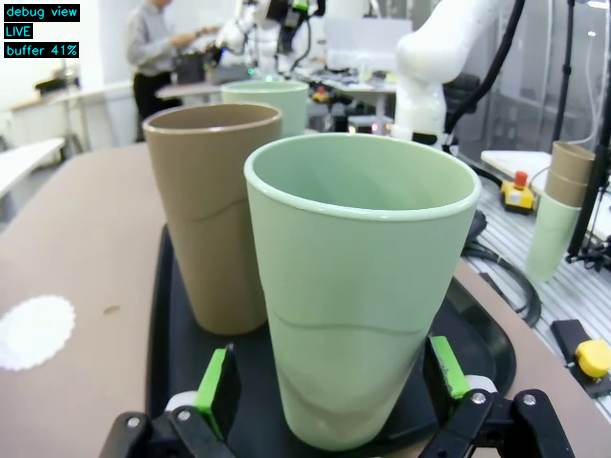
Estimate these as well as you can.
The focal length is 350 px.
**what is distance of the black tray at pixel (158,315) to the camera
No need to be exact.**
25 centimetres

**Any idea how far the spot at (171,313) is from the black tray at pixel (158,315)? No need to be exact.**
2 centimetres

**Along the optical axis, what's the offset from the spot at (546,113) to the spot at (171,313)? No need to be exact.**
-214 centimetres

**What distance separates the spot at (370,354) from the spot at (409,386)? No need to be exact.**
12 centimetres

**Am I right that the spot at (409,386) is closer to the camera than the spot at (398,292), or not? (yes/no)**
No

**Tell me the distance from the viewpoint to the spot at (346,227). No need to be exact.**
9 centimetres

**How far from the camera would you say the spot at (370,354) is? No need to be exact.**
12 centimetres

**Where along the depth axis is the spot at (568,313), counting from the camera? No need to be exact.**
46 centimetres

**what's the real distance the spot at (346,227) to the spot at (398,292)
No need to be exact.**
3 centimetres

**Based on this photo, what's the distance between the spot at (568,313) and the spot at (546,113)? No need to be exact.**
284 centimetres

